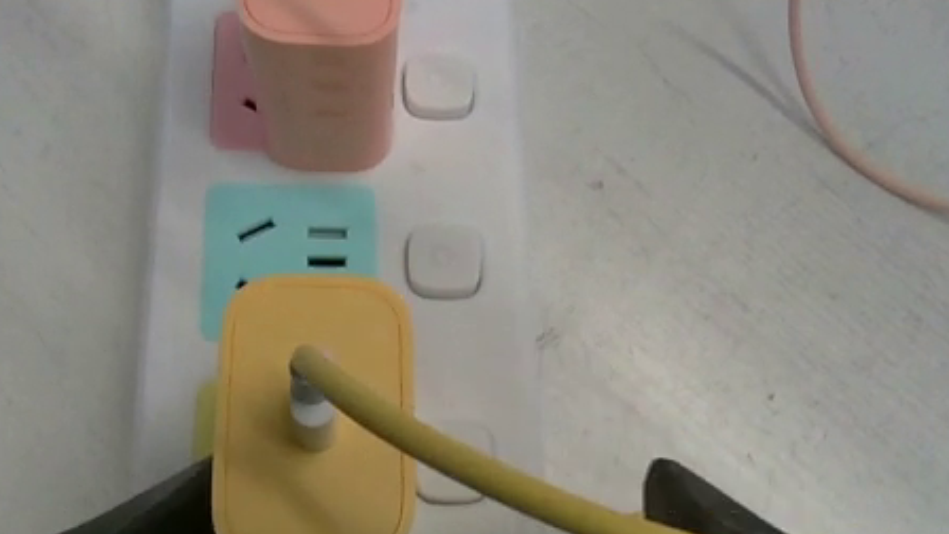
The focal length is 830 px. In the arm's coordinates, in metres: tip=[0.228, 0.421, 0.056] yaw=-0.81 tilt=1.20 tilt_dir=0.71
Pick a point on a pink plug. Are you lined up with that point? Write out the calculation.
Pink plug: pixel (314, 60)
Going straight down, the gripper lands at: (438, 488)
Gap right in the picture ≈ -0.025 m
Gap up in the picture ≈ 0.062 m
Picture right, in the arm's axes = (cos(yaw), sin(yaw)) = (cos(-0.81), sin(-0.81)) = (0.689, -0.724)
Picture up, in the arm's axes = (-sin(yaw), cos(yaw)) = (0.724, 0.689)
Move = gap right × picture right + gap up × picture up = -0.025 × (0.689, -0.724) + 0.062 × (0.724, 0.689) = (0.028, 0.061) m
New position = tip + move = (0.228, 0.421) + (0.028, 0.061) = (0.256, 0.482) m
Distance to move = √(0.028² + 0.061²) = 0.067 m
Lined up (within 0.02 m)? 0.067 ≥ 0.02, so no
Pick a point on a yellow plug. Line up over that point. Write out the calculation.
Yellow plug: pixel (314, 422)
Going straight down, the gripper lands at: (438, 488)
Gap right in the picture ≈ -0.020 m
Gap up in the picture ≈ -0.002 m
Picture right, in the arm's axes = (cos(yaw), sin(yaw)) = (cos(-0.81), sin(-0.81)) = (0.689, -0.724)
Picture up, in the arm's axes = (-sin(yaw), cos(yaw)) = (0.724, 0.689)
Move = gap right × picture right + gap up × picture up = -0.020 × (0.689, -0.724) + (-0.002) × (0.724, 0.689) = (-0.015, 0.013) m
New position = tip + move = (0.228, 0.421) + (-0.015, 0.013) = (0.213, 0.434) m
Distance to move = √((-0.015)² + 0.013²) = 0.01985 m
Lined up before the move (within 0.02 m)? 0.01985 < 0.02, so yes
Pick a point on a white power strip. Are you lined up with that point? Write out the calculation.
White power strip: pixel (479, 136)
Going straight down, the gripper lands at: (438, 488)
Gap right in the picture ≈ 0.007 m
Gap up in the picture ≈ 0.075 m
Picture right, in the arm's axes = (cos(yaw), sin(yaw)) = (cos(-0.81), sin(-0.81)) = (0.689, -0.724)
Picture up, in the arm's axes = (-sin(yaw), cos(yaw)) = (0.724, 0.689)
Move = gap right × picture right + gap up × picture up = 0.007 × (0.689, -0.724) + 0.075 × (0.724, 0.689) = (0.059, 0.047) m
New position = tip + move = (0.228, 0.421) + (0.059, 0.047) = (0.287, 0.468) m
Distance to move = √(0.059² + 0.047²) = 0.075 m
Lined up (within 0.02 m)? 0.075 ≥ 0.02, so no
